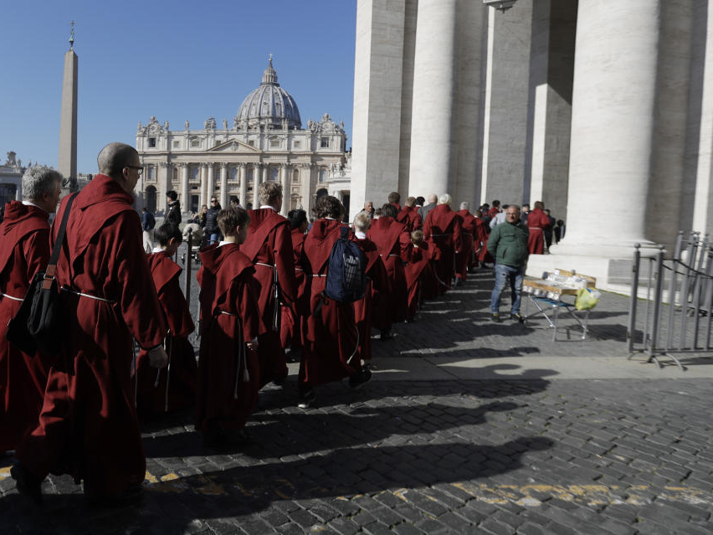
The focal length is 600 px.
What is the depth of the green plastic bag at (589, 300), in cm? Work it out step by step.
Edge pixels: (575, 299), (599, 299)
Physical size ≈ 26.1 cm
Apparent size = 599 - 575 = 24 px
Distance = focal length · physical size / apparent size = 600 · 26.1 / 24 = 652.5 cm
